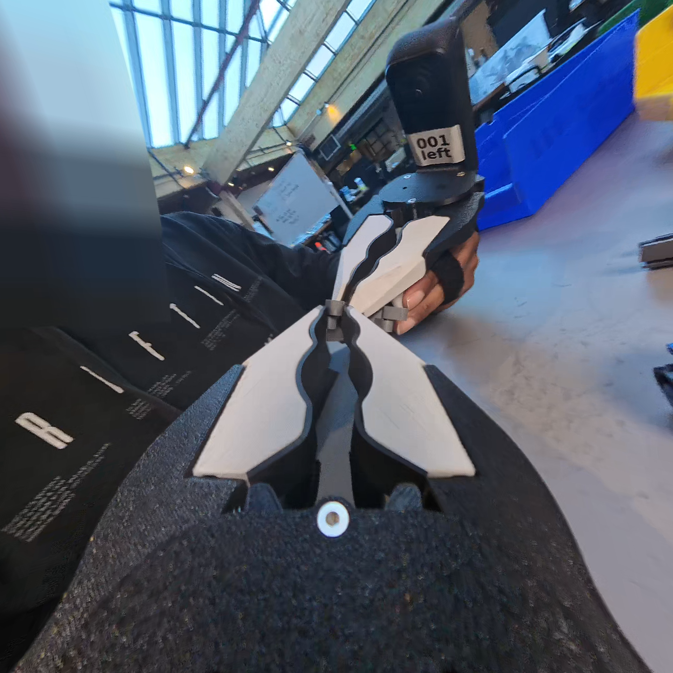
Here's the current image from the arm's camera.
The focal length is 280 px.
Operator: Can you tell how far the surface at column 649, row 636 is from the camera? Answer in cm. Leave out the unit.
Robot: 9.0
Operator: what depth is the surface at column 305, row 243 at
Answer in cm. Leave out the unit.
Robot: 335.6
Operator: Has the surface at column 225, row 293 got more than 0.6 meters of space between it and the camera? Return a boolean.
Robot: False
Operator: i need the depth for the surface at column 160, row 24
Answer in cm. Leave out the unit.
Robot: 402.8
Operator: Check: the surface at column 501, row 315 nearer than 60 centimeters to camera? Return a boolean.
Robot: True
